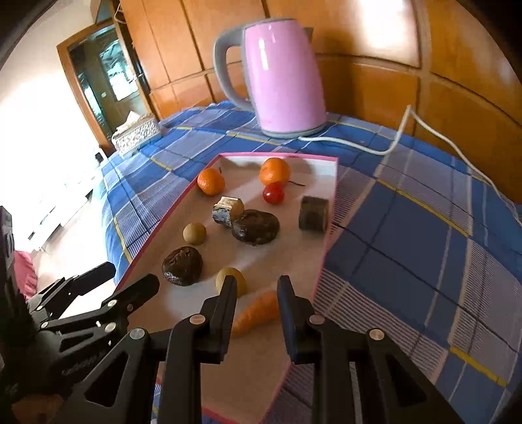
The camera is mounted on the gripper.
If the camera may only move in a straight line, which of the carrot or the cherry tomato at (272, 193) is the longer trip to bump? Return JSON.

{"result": "the cherry tomato"}

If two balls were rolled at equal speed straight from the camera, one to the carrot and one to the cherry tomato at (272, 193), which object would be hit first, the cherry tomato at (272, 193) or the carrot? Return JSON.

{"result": "the carrot"}

